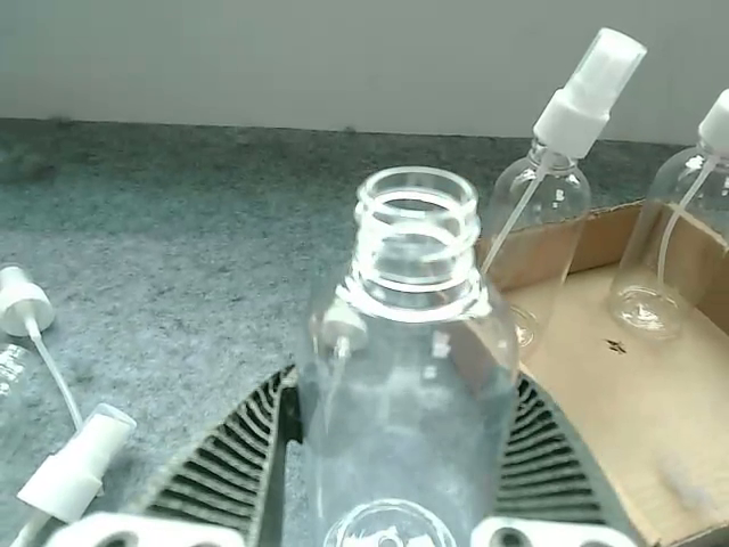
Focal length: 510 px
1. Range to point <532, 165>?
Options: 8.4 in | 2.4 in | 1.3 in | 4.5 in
8.4 in
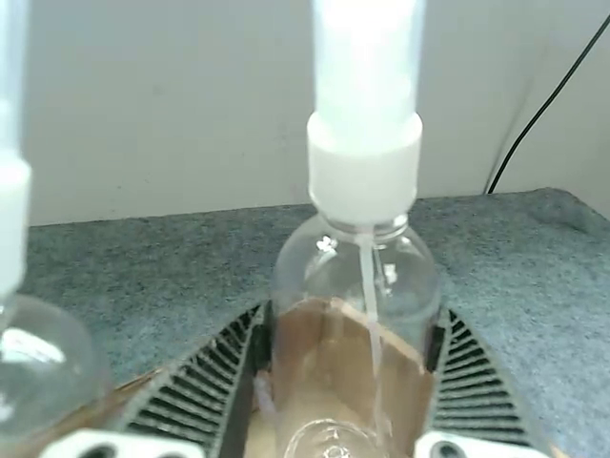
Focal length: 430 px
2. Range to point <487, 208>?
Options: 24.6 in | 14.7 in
14.7 in
